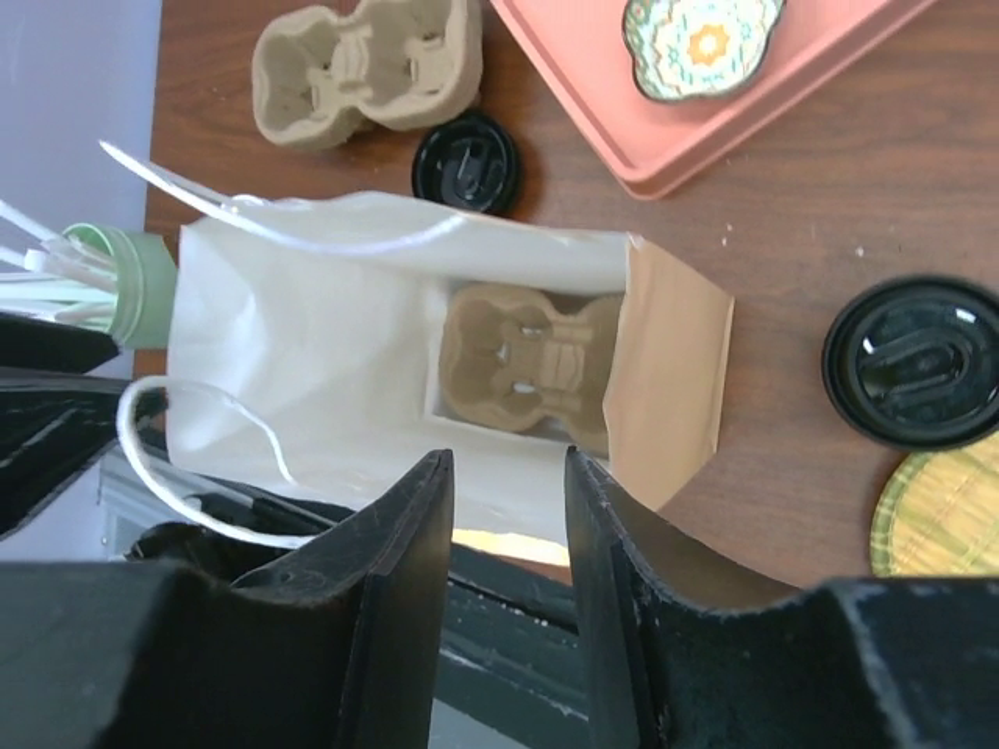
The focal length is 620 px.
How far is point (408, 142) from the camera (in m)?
0.537
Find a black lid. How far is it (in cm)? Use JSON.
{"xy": [910, 358], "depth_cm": 29.4}
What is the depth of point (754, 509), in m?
0.428
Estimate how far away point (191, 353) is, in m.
0.275
